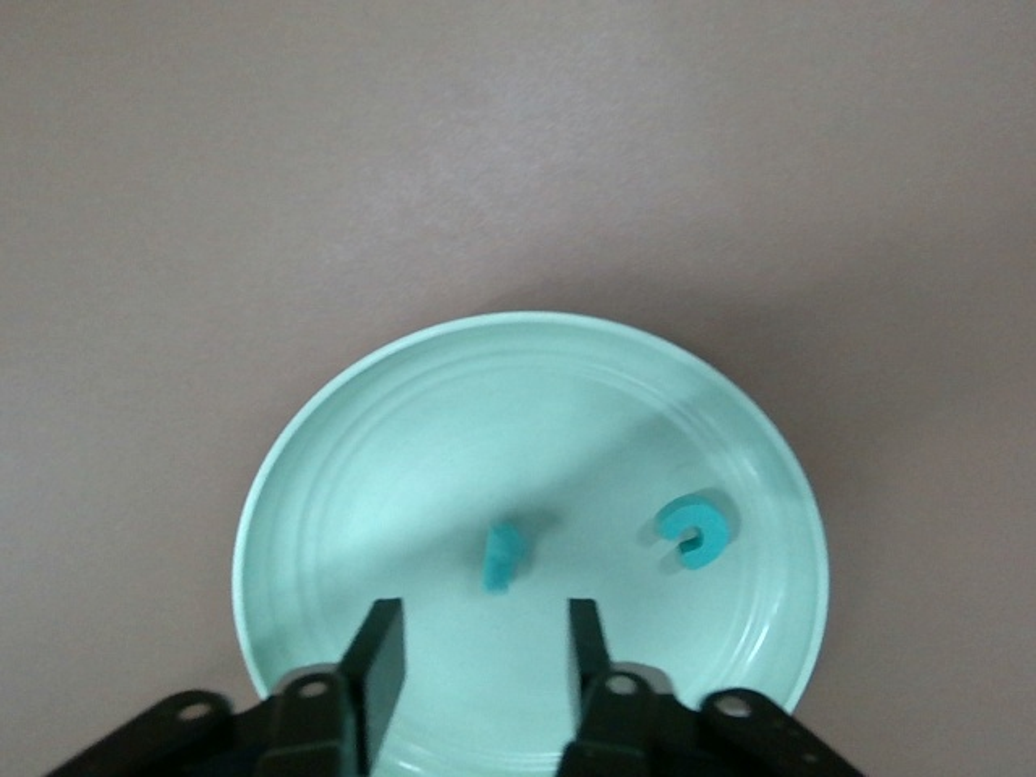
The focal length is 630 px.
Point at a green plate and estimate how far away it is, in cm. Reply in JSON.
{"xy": [562, 424], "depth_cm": 21.7}
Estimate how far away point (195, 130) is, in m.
0.203
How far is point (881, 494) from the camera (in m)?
0.227
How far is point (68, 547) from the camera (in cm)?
23.2
